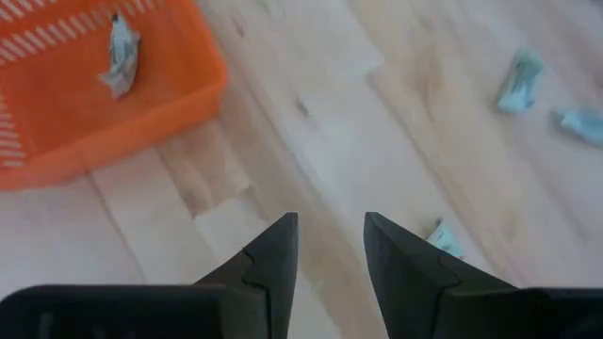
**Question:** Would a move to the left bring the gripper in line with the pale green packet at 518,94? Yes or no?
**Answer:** no

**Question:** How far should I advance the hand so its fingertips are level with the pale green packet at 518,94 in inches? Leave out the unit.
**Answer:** 5.0

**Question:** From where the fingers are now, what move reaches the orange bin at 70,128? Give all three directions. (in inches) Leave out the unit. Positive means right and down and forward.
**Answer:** [-6.6, -0.4, 4.2]

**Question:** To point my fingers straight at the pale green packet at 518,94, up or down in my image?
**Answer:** up

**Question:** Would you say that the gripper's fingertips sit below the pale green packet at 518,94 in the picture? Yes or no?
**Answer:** yes

